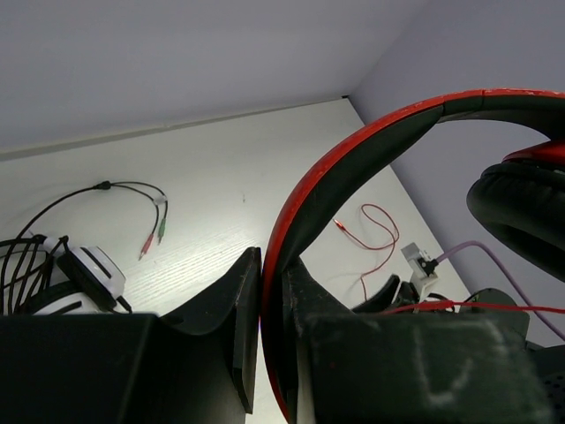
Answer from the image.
lens-to-surface at [263, 23] distance: 58.7 centimetres
direct distance the surface at [101, 55]–the surface at [472, 290]: 93.9 centimetres
distance from the surface at [263, 23] to the surface at [192, 105]: 21.3 centimetres
shallower of the surface at [194, 250] and the surface at [101, 55]: the surface at [101, 55]
